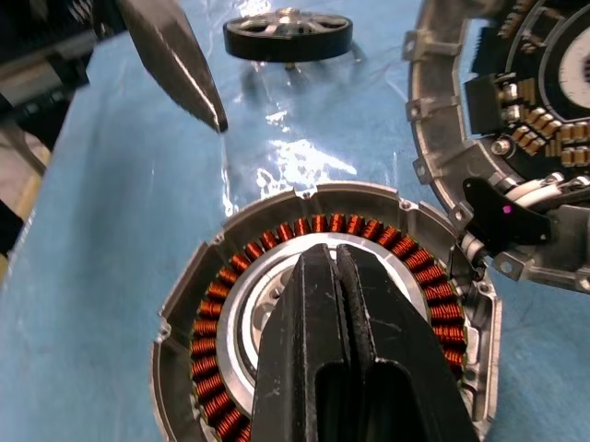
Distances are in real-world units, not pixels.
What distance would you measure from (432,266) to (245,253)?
6.2 cm

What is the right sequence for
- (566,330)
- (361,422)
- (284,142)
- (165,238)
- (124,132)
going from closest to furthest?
(361,422) < (566,330) < (165,238) < (284,142) < (124,132)

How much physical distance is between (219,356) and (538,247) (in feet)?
0.28

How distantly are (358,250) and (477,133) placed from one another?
0.04 metres

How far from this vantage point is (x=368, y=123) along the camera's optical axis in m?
0.20

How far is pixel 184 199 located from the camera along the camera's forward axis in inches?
7.59

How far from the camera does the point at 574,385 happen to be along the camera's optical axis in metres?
0.10

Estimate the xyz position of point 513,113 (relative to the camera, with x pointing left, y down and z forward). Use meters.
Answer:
(-0.053, -0.026, 0.086)

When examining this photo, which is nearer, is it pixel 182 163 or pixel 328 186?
pixel 328 186

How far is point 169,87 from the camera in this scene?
0.12m

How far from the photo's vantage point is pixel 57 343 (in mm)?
156

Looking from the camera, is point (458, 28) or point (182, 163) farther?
point (182, 163)

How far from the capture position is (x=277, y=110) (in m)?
0.23

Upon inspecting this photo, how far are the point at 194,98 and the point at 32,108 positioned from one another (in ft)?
0.22

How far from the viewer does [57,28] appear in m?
0.12

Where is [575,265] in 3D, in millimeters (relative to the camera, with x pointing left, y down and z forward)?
(-61, 9, 78)

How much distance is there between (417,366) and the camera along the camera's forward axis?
5.8cm

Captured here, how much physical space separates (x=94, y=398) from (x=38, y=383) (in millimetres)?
30

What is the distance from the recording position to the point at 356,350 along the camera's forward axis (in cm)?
6.2

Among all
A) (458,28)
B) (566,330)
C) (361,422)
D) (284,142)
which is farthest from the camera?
(284,142)

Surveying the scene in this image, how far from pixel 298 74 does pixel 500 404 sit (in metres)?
0.21

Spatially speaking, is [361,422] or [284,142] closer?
[361,422]

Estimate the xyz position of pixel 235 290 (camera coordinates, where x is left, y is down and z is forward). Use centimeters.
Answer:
(1.7, 2.2, 11.8)
